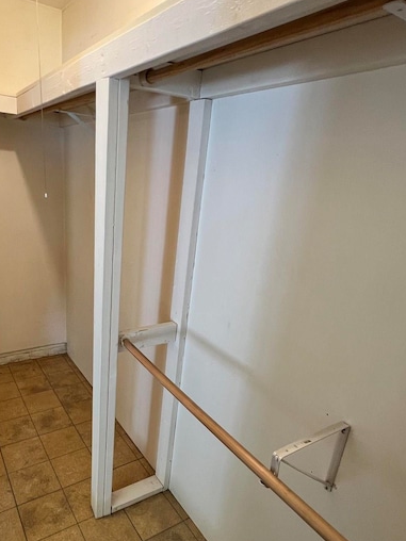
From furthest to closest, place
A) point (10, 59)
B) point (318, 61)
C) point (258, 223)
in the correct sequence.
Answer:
point (10, 59)
point (258, 223)
point (318, 61)

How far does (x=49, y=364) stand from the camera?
9.07 feet

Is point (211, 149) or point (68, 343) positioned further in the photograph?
point (68, 343)

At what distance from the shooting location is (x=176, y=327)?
5.11 feet

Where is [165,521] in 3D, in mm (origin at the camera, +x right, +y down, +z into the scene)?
(-186, 1240, 1599)

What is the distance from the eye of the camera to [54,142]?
255cm

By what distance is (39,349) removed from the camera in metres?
2.84

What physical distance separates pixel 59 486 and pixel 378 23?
215cm

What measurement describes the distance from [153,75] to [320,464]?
4.36ft

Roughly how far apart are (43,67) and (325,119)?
2.12 meters

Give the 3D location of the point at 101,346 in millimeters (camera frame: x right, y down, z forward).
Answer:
(-405, 306, 1322)

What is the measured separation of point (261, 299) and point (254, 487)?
28.4 inches

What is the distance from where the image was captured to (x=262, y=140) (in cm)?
121

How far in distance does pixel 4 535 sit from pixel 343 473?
1.47m

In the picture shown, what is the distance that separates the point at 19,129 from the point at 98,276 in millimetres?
1742

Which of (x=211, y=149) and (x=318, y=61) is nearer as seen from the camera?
(x=318, y=61)

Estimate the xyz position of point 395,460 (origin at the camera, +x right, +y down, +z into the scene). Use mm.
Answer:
(473, 482, 913)

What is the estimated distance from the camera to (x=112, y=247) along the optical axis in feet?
4.05

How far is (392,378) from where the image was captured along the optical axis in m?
0.92

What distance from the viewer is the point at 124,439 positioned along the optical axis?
211 cm

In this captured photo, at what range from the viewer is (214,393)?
1.43m

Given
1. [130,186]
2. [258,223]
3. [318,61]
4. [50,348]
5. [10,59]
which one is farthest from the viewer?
[50,348]

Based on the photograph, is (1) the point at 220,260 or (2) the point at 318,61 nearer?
(2) the point at 318,61
